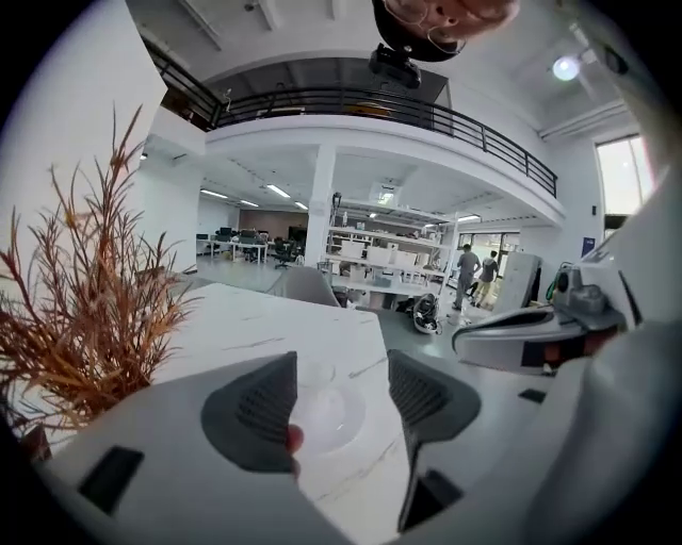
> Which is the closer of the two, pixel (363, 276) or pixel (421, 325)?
Pixel (421, 325).
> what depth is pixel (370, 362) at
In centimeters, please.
~32 centimetres.
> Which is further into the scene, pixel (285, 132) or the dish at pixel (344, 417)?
Pixel (285, 132).
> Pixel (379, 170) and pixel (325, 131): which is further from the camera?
Pixel (379, 170).
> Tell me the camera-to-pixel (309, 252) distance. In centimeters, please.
~224 centimetres.
